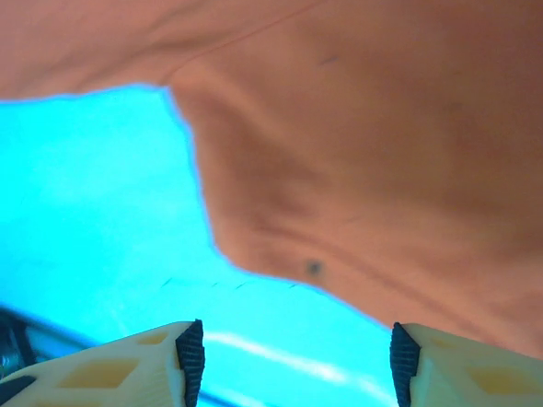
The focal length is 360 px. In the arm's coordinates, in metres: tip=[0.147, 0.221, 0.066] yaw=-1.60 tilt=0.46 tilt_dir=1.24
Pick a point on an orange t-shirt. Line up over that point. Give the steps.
Orange t-shirt: at (414, 128)
Going straight down, the gripper lands at: (357, 255)
Error right in the picture: about 0.017 m
Error up in the picture: about 0.049 m
Picture right, in the arm's axes = (cos(yaw), sin(yaw)) = (cos(-1.60), sin(-1.60)) = (-0.029, -1.000)
Picture up, in the arm's axes = (-sin(yaw), cos(yaw)) = (1.000, -0.029)
Move = error right * picture right + error up * picture up = 0.017 * (-0.029, -1.000) + 0.049 * (1.000, -0.029) = (0.049, -0.018) m
New position = tip + move = (0.147, 0.221) + (0.049, -0.018) = (0.196, 0.203) m
Distance to move = sqrt(0.049^2 + (-0.018)^2) = 0.052 m
Lined up before the move (within 0.02 m)? 0.052 >= 0.02, so no
